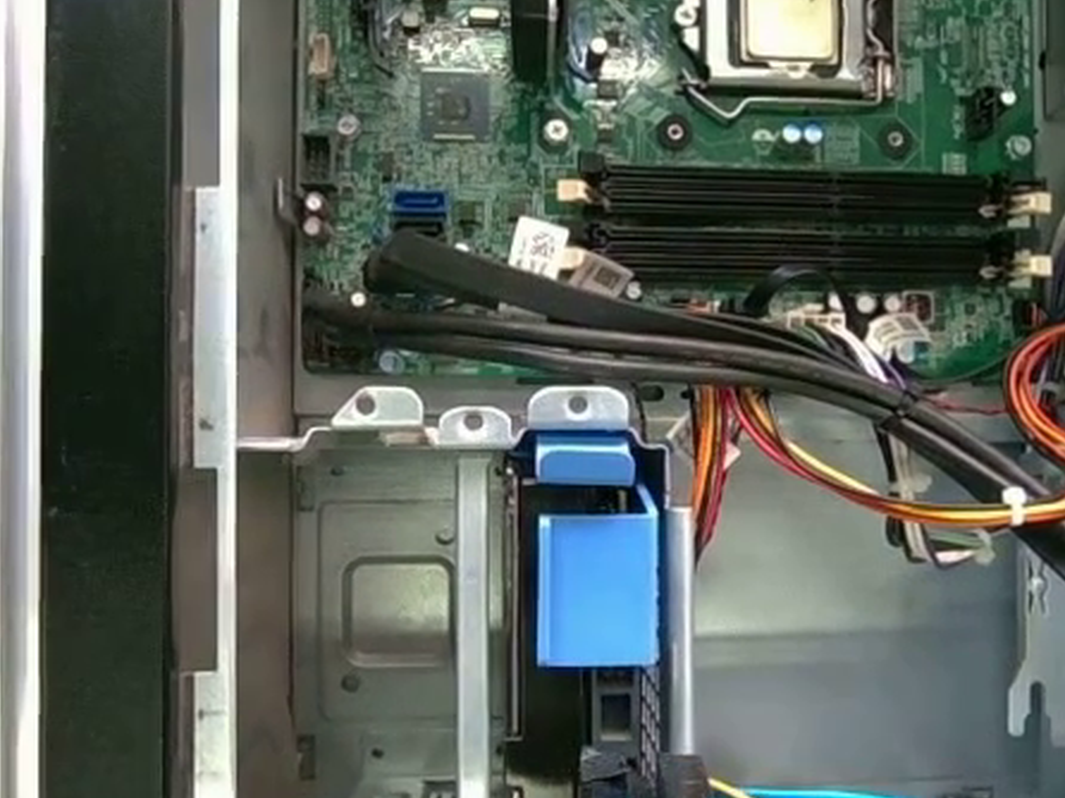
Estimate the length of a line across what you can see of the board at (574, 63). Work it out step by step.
True size ~ 24.4 cm
Endpoints: (306, 63), (1032, 63)
Size in the image = 1032 - 306 = 726 px
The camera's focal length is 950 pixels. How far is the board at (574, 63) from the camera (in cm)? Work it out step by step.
Distance = focal length * true size / size in the image = 950 * 24.4 / 726 = 31.9 cm
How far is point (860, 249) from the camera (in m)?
0.307
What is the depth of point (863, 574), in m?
0.330
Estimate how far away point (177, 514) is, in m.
0.144
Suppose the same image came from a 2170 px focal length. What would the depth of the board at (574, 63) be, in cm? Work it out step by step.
Distance = focal length * true size / size in the image = 2170 * 24.4 / 726 = 72.9 cm
